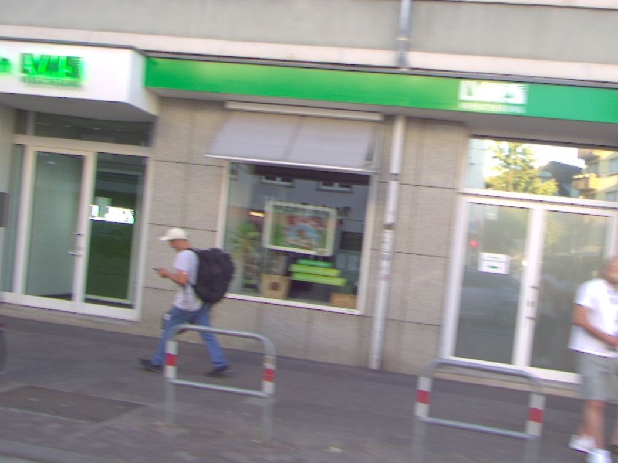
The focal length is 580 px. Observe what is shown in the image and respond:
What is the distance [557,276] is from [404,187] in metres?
2.33

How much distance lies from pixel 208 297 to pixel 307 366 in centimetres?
168

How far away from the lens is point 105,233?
435 inches

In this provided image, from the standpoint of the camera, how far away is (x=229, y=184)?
8.47m

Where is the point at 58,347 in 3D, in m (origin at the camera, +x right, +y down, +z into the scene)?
(-2.95, 1.37, 7.48)

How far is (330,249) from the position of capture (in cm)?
827

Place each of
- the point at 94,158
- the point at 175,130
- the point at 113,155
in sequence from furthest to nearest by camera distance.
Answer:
the point at 113,155 → the point at 94,158 → the point at 175,130

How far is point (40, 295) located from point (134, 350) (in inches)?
151

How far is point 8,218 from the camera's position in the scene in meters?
9.87

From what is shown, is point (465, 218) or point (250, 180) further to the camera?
point (250, 180)

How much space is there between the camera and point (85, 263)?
9.39m

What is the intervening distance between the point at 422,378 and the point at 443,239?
176 cm

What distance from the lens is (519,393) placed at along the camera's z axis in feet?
21.9

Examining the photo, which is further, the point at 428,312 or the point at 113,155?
the point at 113,155

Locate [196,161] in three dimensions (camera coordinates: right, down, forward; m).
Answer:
(-1.51, -0.92, 8.53)

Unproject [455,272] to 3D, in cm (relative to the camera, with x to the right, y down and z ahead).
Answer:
(198, 52, 765)

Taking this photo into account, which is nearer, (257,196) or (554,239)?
(554,239)

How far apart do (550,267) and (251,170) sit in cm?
463

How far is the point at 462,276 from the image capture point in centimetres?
764

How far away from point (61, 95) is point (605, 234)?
24.2 feet

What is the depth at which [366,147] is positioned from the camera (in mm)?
7389

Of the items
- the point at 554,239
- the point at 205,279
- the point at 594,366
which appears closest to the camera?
the point at 594,366

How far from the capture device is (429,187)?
747cm
